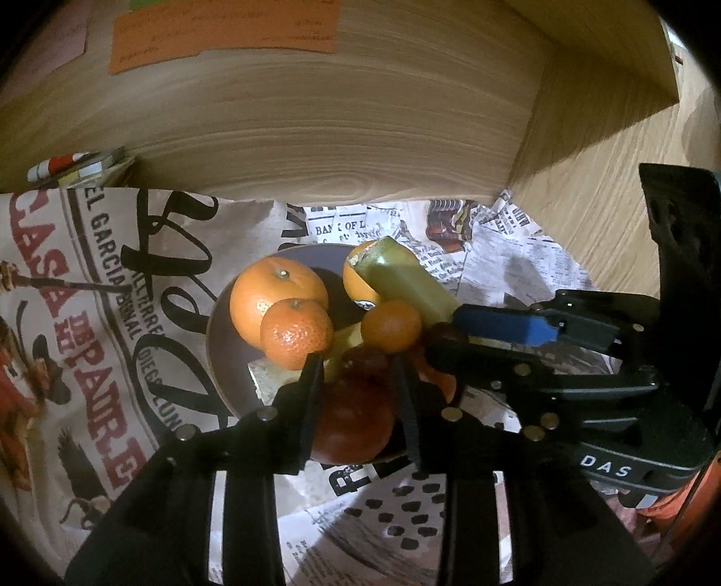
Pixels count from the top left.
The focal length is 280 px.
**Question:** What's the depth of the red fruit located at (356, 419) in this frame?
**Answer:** 4.5 in.

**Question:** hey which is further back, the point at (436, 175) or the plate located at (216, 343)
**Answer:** The point at (436, 175).

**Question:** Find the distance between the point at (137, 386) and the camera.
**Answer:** 5.5 in.

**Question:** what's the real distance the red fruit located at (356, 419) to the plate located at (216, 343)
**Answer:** 4.3 in.

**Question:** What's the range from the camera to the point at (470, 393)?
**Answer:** 7.4 in.

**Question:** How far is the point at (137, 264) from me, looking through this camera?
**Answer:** 5.5 in.

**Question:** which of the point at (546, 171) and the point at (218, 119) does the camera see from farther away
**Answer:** The point at (546, 171).

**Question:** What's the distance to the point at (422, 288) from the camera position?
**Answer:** 6.5 in.

